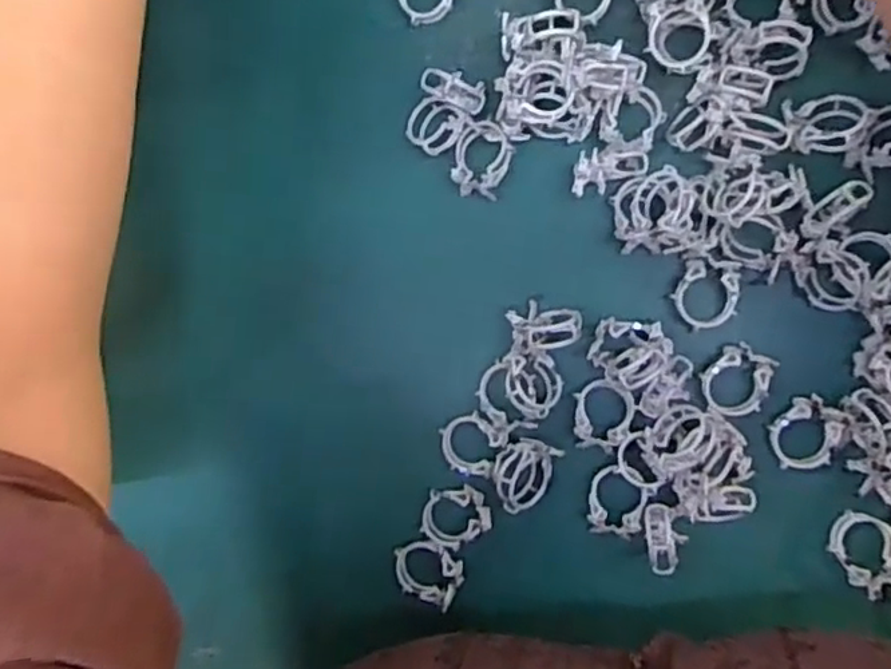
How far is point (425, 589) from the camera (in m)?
0.334
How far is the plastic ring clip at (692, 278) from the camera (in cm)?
32.1
